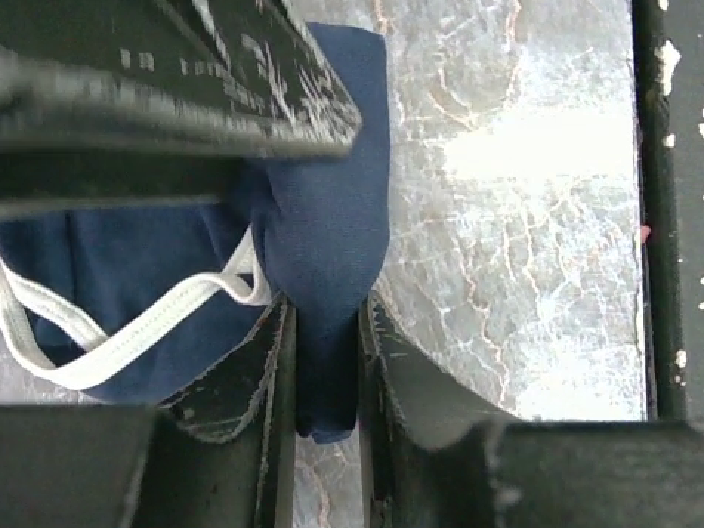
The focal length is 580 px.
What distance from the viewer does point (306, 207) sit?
0.13m

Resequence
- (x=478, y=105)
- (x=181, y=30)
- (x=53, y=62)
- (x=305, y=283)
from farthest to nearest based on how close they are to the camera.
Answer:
(x=478, y=105), (x=305, y=283), (x=181, y=30), (x=53, y=62)

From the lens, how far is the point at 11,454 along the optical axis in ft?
0.11

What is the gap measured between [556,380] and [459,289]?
0.110 feet

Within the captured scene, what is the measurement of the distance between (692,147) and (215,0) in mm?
119

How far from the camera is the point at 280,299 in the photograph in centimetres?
13.3

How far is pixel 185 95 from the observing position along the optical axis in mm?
81

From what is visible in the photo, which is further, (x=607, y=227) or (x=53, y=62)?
(x=607, y=227)

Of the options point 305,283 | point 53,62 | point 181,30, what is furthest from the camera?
point 305,283

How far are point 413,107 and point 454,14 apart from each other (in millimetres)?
27

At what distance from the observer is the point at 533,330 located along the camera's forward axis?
151mm

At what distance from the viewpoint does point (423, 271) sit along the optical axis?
0.512 feet

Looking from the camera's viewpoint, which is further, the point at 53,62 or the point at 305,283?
the point at 305,283

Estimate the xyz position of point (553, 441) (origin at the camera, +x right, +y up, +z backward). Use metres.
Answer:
(0.011, -0.010, -0.034)

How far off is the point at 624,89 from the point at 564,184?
0.03 meters

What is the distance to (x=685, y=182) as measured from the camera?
0.469ft

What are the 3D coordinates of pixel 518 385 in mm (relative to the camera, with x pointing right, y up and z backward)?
(43, -31, -152)

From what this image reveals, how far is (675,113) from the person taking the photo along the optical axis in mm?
143

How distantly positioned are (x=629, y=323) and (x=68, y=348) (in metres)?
0.15

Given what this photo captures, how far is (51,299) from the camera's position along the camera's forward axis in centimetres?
16.6

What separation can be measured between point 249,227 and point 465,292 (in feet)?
0.20

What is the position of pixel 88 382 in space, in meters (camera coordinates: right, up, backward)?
(-0.074, -0.033, -0.161)

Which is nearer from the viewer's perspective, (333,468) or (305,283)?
(305,283)
